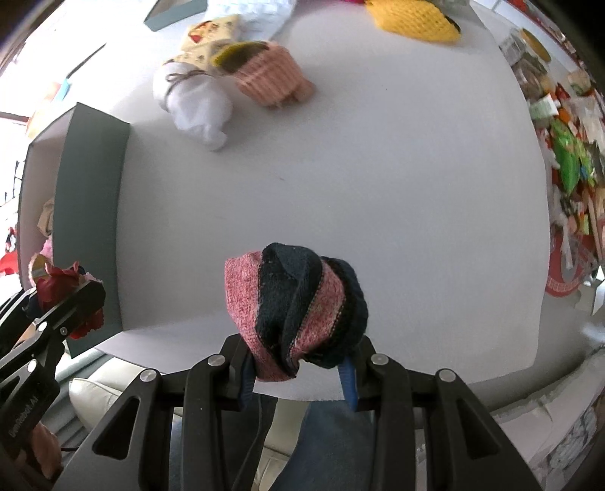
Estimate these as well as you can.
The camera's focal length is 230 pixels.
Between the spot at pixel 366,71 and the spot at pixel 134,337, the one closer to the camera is the spot at pixel 366,71.
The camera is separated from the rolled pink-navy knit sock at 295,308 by 0.077 meters.
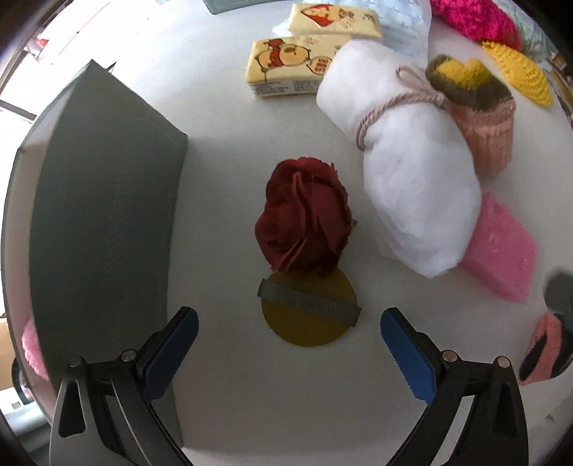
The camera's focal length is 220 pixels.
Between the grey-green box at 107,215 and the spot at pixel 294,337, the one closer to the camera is the grey-green box at 107,215.
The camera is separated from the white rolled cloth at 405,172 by 0.064 meters.
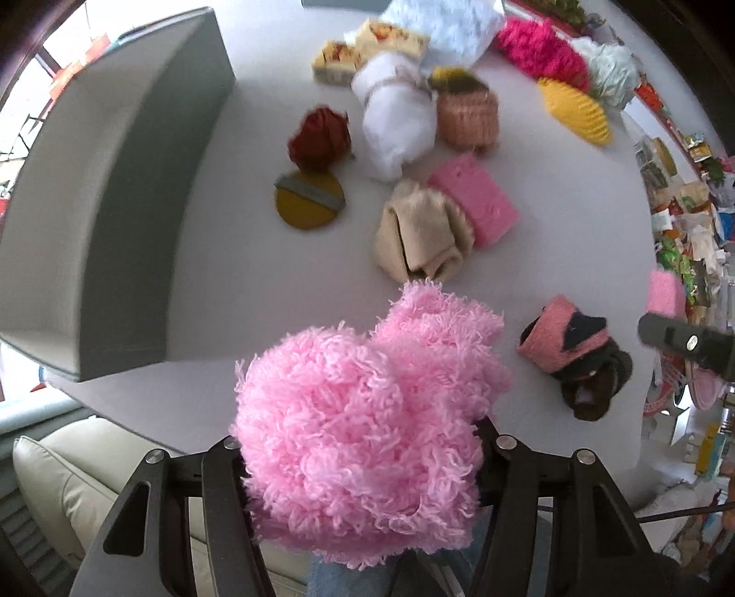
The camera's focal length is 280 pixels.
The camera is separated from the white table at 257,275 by 0.182 meters.
